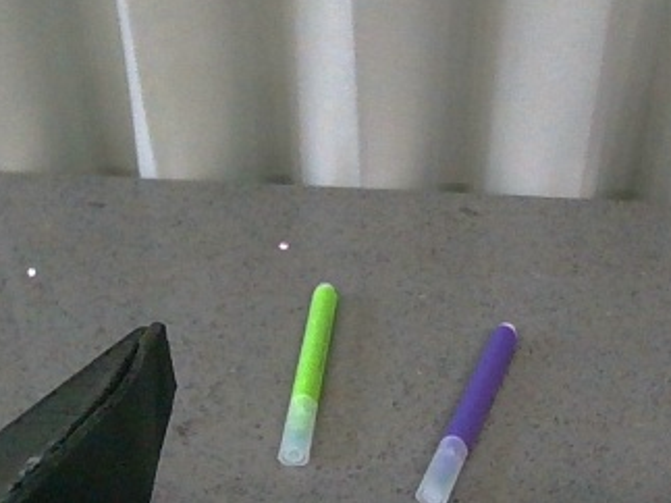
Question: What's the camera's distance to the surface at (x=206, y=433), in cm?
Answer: approx. 46.0 centimeters

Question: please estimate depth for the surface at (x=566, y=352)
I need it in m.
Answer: approx. 0.499 meters

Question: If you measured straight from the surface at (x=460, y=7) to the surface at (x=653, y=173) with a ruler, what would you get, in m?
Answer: approx. 0.228 meters

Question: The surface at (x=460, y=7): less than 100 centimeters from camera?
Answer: yes

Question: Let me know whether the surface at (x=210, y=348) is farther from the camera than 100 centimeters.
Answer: no

